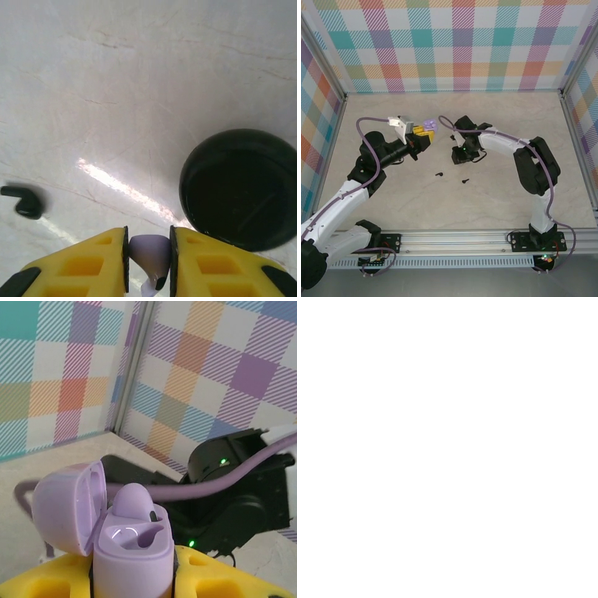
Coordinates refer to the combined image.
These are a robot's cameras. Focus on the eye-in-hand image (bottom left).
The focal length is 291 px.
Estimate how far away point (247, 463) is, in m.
0.195
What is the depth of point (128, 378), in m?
0.887
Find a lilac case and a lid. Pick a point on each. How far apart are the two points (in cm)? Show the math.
Lilac case: pixel (130, 593), depth: about 6.3 cm
Lid: pixel (65, 508), depth: about 6.6 cm
Difference across the image: about 2.4 cm
Depth difference = 6.6 - 6.3 = 0.3 cm
Straight-line distance = sqrt(difference across the image^2 + depth difference^2) = sqrt(2.4^2 + 0.3^2) = 2.4 cm
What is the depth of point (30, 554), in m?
0.450
